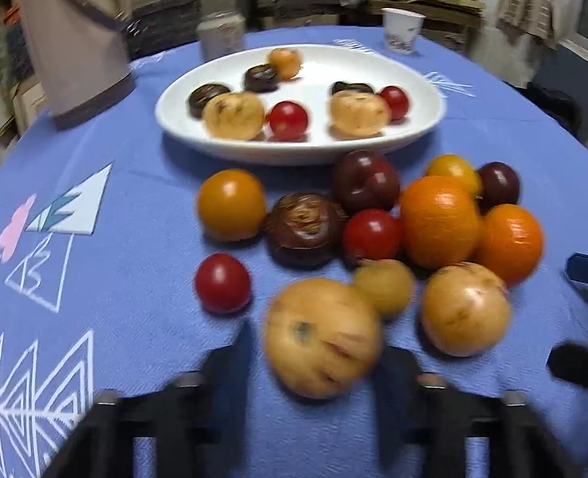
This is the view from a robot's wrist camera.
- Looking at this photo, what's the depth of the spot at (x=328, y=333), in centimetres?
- Along the camera's viewing axis, the spot at (x=328, y=333) is 9.0 centimeters out.
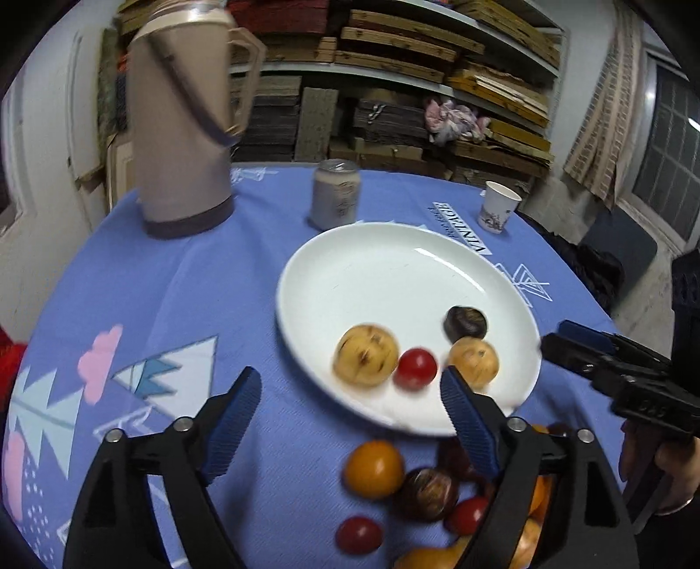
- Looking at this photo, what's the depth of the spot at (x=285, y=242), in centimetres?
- Along the camera's viewing axis, the spot at (x=285, y=242) is 33.0 centimeters out.
